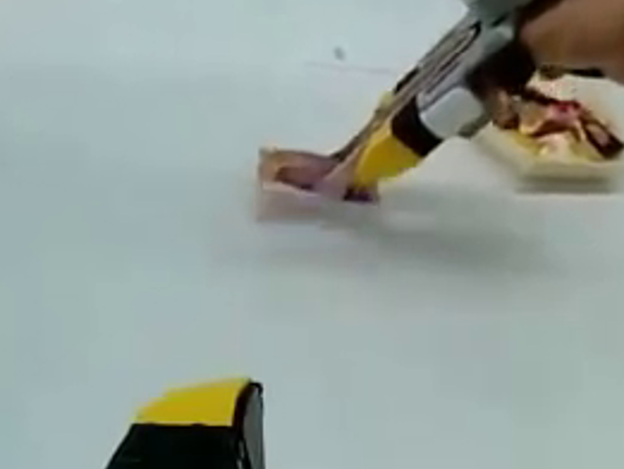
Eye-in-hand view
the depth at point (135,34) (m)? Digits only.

0.50

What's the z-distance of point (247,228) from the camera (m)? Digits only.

0.35

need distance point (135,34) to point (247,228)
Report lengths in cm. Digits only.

30

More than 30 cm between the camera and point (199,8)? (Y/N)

Y

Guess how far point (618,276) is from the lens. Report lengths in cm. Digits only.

34

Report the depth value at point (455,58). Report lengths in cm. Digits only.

25

